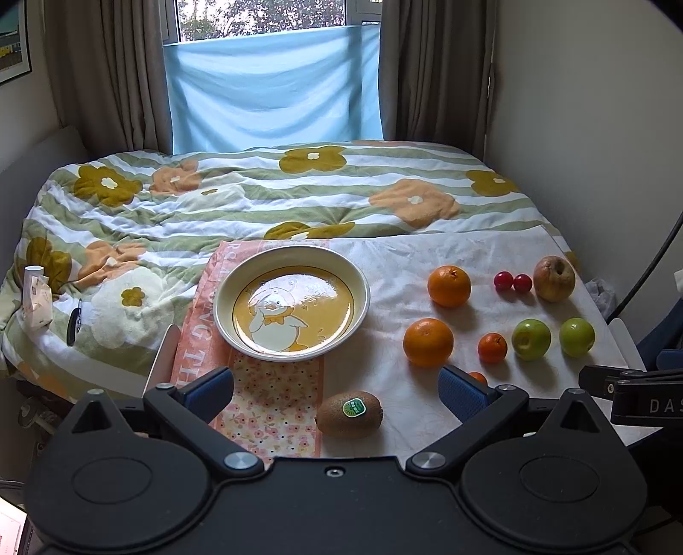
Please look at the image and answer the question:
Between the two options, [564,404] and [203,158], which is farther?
[203,158]

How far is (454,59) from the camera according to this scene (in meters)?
1.125

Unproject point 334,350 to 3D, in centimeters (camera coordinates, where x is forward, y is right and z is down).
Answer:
(37.5, 0.0, 6.4)

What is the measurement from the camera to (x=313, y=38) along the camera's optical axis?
1.164 m

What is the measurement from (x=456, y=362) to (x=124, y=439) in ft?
1.182

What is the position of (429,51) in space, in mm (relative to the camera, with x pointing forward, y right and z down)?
(1101, 438, -1135)

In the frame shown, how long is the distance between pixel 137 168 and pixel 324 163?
868mm

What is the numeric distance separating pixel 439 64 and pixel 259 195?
3.558 feet

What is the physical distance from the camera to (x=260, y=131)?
1.472 meters

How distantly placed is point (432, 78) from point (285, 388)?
1549 mm

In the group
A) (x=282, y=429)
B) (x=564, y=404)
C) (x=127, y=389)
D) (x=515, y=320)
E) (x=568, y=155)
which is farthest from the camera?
(x=568, y=155)

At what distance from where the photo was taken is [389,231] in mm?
845

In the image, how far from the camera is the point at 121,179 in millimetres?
1050

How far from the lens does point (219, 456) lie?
0.063 m

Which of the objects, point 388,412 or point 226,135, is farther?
point 226,135

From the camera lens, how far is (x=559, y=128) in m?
0.842

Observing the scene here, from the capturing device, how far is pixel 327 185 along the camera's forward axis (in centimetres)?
103.5

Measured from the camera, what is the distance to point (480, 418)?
0.256 ft

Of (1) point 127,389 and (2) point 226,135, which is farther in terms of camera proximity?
(2) point 226,135

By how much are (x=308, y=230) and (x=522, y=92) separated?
1.121 m

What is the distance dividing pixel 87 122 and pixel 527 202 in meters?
1.991

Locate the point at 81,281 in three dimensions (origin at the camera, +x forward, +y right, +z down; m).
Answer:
(0.727, -0.757, -0.046)

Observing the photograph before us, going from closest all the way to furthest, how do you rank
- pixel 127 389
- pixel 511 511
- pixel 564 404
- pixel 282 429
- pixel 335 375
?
pixel 511 511 → pixel 564 404 → pixel 282 429 → pixel 335 375 → pixel 127 389
